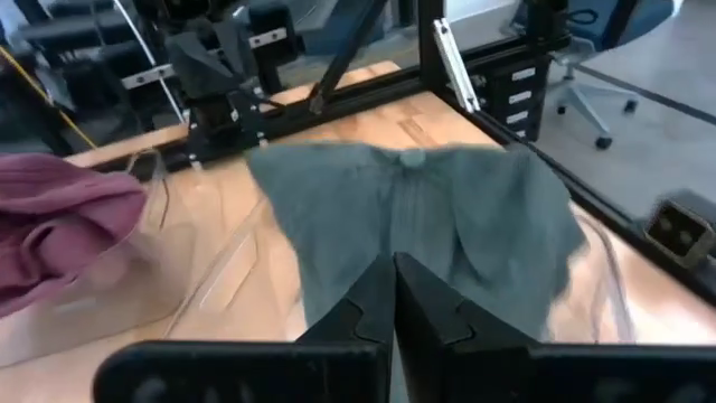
**Question:** What's the distance to the surface at <53, 350> from the camera position?
1: 12.8 centimetres 2: 36.6 centimetres 3: 62.0 centimetres 4: 21.7 centimetres
**Answer:** 2

**Question:** What is the depth value of the surface at <472, 262>?
1: 9.8 centimetres 2: 6.6 centimetres 3: 21.7 centimetres 4: 14.6 centimetres
**Answer:** 3

**Question:** Which of these is closer to the viewer: the surface at <628, 128> or the surface at <139, 90>?
1: the surface at <628, 128> 2: the surface at <139, 90>
**Answer:** 2

**Question:** The surface at <643, 350> further away than the surface at <304, 244>?
1: No 2: Yes
**Answer:** 1

